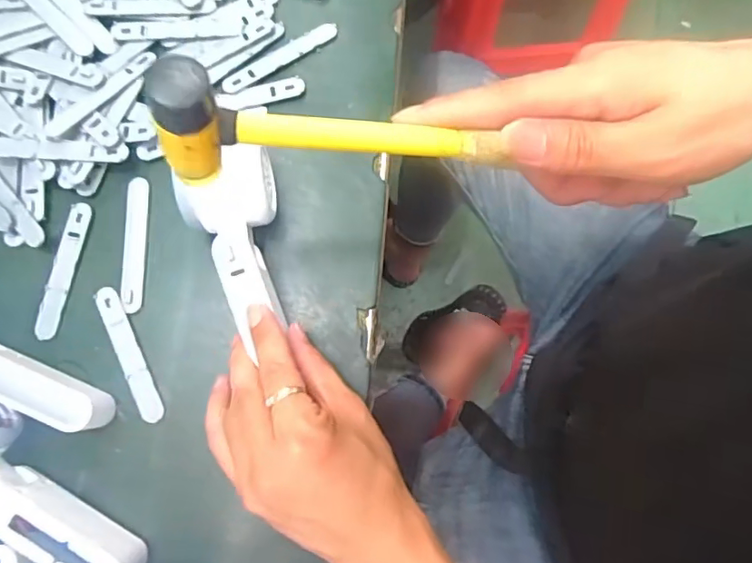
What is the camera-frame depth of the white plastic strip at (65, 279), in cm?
36.9
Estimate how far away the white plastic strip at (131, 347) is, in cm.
35.6
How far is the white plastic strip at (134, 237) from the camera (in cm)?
37.1
